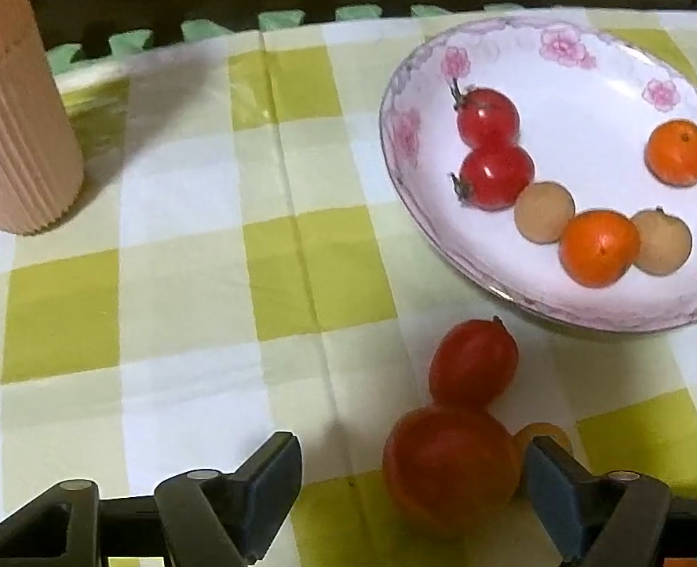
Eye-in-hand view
Input: Which object, the big tomato seen at (450, 473) or the spot at (625, 415), has more distance to the camera? Reply in plain English.
Output: Farther: the spot at (625, 415)
Input: Depth-wise, the spot at (48, 264) or the spot at (631, 493): which comes first? Reply in plain English.
Output: Looks like the spot at (631, 493).
Input: Is the camera closer to the spot at (403, 31) than to the spot at (391, 301)? Yes or no?
Output: no
